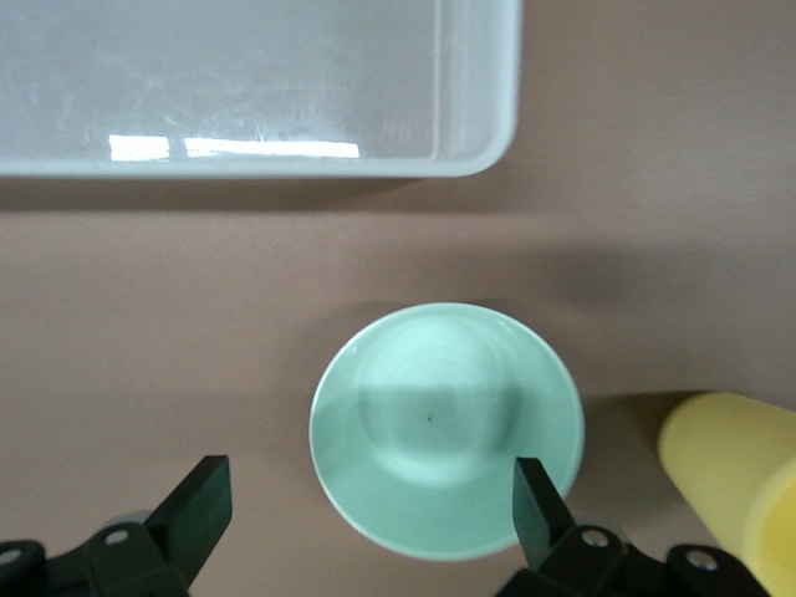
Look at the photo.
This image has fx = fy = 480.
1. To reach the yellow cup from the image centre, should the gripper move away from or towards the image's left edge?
Away from
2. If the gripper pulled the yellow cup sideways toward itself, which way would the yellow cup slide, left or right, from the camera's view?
Left
